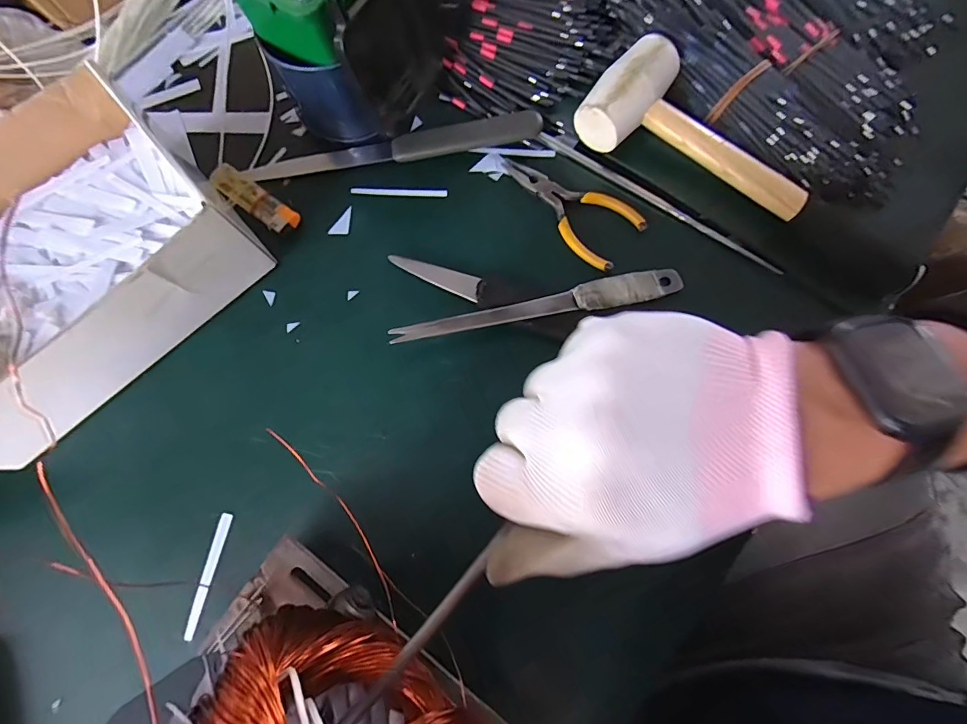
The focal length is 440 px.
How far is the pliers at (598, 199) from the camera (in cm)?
34.2
